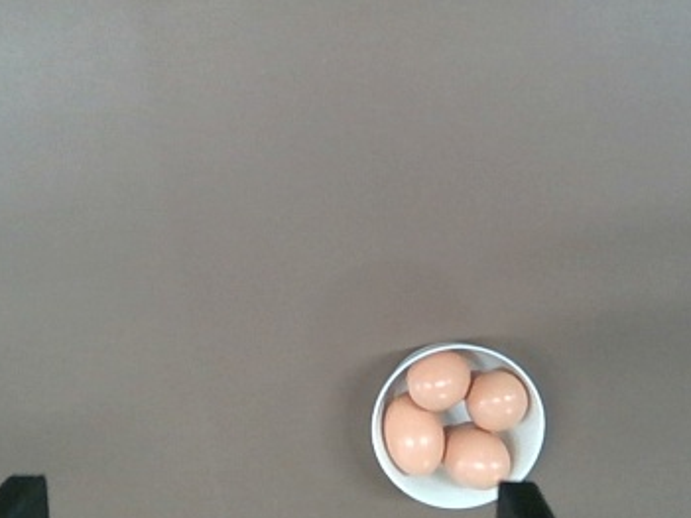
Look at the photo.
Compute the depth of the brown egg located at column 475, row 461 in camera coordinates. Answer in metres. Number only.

0.515

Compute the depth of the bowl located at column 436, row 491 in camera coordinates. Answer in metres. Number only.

0.529

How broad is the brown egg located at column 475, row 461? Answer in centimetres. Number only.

4.2

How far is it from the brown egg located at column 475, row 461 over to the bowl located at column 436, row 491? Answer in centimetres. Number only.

3.8

